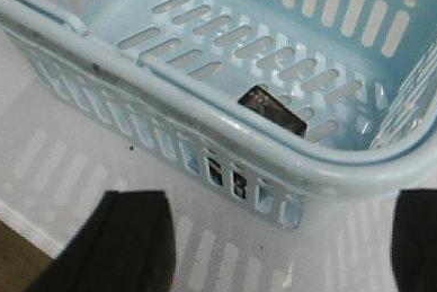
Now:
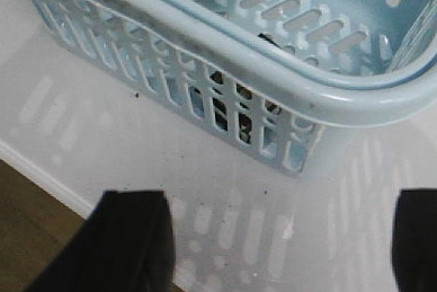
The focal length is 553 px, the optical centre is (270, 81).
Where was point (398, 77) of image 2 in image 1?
[393, 151]
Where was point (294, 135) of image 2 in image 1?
[289, 196]
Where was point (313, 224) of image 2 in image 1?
[310, 282]
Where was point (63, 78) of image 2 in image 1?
[58, 131]
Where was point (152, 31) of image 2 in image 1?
[145, 103]
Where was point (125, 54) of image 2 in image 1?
[119, 111]
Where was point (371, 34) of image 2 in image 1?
[366, 83]
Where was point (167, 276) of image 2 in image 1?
on the gripper
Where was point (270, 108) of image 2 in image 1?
hidden
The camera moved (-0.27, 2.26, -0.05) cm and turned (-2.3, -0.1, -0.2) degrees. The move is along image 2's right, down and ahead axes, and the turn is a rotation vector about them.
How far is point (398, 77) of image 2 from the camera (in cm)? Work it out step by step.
Same point in image 1: (393, 151)
Lens distortion: small
With the camera's turn undone = (393, 151) rotated by (2.3, 0.1, 0.2) degrees = (393, 129)
Parallax in y = 129 - 77 = 52 px
Pixels from centre = 129 - 81 = 48 px
Depth = (focal length × move down - pixels from centre × move ahead) / parallax = (553 × 2.26 - 48 × (-0.05)) / 52 = (1249.78 - (-2.4)) / 52 = 1252.18 / 52 = 24.1 cm
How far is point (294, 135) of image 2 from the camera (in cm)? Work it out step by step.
Same point in image 1: (289, 196)
Lens distortion: small
With the camera's turn undone = (289, 196) rotated by (2.3, 0.1, 0.2) degrees = (289, 173)
Parallax in y = 173 - 135 = 38 px
Pixels from centre = 173 - 81 = 92 px
Depth = (focal length × move down - pixels from centre × move ahead) / parallax = (553 × 2.26 - 92 × (-0.05)) / 38 = (1249.78 - (-4.6)) / 38 = 1254.38 / 38 = 33.0 cm
